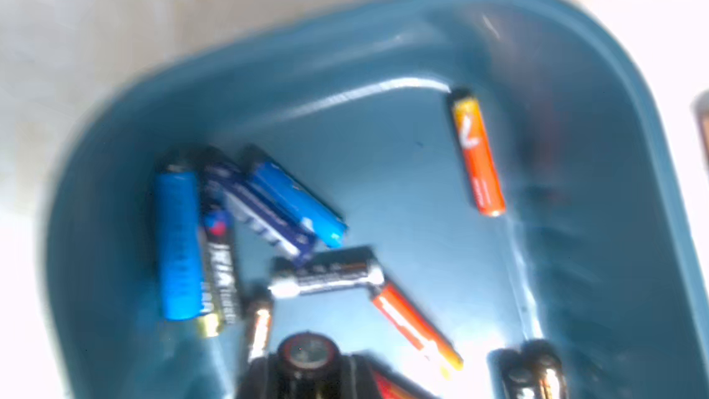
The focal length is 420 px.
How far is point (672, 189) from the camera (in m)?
0.110
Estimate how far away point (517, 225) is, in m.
0.171
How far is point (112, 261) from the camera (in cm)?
12.9
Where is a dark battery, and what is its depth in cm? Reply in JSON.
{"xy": [323, 275], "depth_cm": 16.6}
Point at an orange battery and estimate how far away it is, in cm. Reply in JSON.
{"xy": [468, 114], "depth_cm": 16.4}
